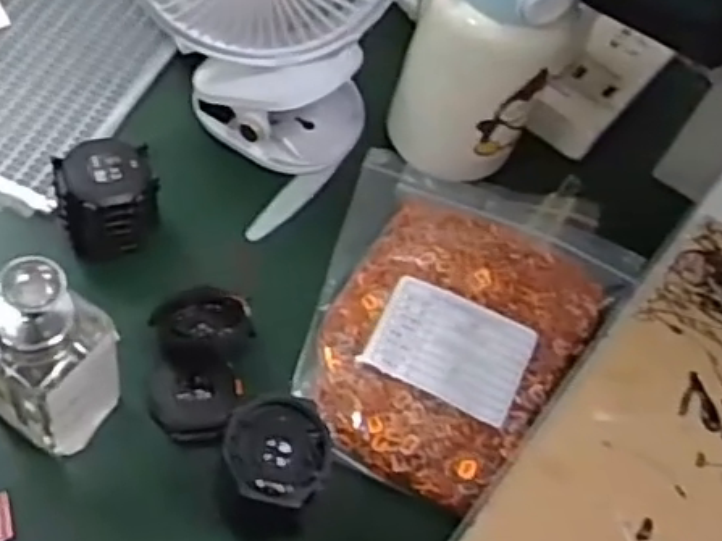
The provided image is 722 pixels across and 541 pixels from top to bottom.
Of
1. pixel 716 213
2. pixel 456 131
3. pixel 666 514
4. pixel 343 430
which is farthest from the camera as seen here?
pixel 456 131

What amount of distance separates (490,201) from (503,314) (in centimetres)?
9.4

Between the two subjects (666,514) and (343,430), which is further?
(343,430)

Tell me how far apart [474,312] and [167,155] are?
210 mm

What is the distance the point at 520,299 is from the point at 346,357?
0.10m

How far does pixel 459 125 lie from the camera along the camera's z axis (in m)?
0.54

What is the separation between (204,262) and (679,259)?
25.9cm

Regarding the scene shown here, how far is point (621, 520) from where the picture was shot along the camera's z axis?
0.32 metres

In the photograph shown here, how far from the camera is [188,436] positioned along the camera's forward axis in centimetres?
45.6

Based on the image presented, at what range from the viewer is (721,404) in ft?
1.16

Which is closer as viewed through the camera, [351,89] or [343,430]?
[343,430]

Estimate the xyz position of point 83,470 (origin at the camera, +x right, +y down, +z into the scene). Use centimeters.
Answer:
(-14.0, 10.1, 44.0)

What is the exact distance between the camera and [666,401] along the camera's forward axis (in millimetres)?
348

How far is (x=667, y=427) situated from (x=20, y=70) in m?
0.44

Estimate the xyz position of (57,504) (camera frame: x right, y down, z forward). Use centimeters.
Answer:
(-15.0, 11.6, 43.0)

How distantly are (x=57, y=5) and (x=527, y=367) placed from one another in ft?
1.27

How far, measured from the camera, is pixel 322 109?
1.937 ft

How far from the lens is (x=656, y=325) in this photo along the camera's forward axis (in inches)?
14.54

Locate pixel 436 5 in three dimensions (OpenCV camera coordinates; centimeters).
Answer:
(4.0, -14.5, 50.0)

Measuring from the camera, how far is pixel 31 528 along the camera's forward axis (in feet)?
1.39

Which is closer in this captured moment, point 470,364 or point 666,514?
point 666,514

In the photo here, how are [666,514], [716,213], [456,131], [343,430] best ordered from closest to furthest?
1. [666,514]
2. [716,213]
3. [343,430]
4. [456,131]

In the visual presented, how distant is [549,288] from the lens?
1.711 ft
